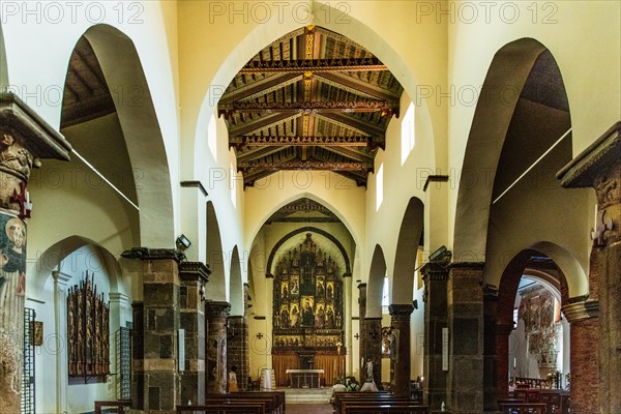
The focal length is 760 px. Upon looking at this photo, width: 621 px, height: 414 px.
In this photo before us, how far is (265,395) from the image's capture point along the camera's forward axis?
61.6ft

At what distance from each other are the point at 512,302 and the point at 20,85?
12.3 metres

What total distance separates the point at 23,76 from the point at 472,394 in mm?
8438

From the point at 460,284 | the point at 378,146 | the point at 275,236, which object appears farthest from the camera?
the point at 275,236

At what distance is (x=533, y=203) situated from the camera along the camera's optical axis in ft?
45.3

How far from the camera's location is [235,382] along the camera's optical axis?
26.9m

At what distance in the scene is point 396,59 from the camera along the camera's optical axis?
43.4 ft

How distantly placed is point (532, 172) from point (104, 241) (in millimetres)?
7941

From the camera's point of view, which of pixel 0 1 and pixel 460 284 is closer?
pixel 0 1

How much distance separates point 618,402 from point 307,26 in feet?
32.5

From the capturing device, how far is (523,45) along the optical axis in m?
9.37

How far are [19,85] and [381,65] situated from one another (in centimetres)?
1161

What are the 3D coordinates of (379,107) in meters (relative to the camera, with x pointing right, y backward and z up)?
(1.74, -19.33, 2.53)

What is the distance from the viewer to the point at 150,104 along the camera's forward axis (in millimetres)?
11133

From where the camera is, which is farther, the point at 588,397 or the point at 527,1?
the point at 588,397

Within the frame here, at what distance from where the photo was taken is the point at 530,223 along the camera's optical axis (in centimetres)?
1381

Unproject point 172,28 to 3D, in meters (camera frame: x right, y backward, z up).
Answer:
(-2.30, -12.70, 2.97)

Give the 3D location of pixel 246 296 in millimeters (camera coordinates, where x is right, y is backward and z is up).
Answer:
(-2425, -29109, -3411)

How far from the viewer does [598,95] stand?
235 inches

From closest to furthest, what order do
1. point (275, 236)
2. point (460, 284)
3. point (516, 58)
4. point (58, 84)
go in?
point (58, 84), point (516, 58), point (460, 284), point (275, 236)

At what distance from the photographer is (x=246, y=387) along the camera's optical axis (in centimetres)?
2956

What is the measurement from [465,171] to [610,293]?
6.38 m

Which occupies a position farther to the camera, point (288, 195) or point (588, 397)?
point (288, 195)
